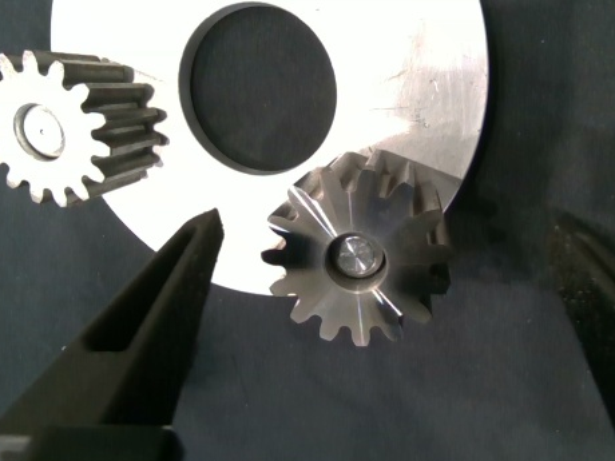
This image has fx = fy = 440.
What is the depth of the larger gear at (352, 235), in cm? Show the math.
Real size ≈ 4.5 cm
Endpoints: (334, 163), (377, 328)
Size in pixels = √((377 - 334)² + (328 - 163)²) = 171 px
Distance = focal length · real size / size in pixels = 440 · 4.5 / 171 = 11.6 cm
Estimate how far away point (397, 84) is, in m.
0.124
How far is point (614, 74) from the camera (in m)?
0.124
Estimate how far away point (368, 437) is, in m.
0.181
